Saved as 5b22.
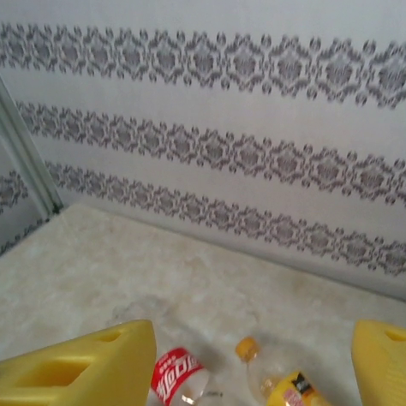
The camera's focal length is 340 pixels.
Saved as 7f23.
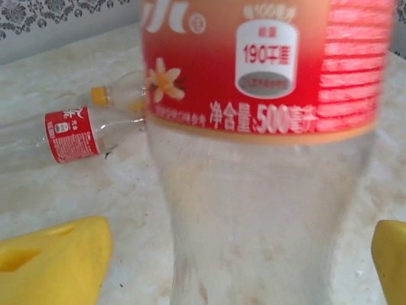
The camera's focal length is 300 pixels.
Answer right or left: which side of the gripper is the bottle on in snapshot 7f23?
Left
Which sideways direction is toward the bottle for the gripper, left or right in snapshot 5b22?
Right
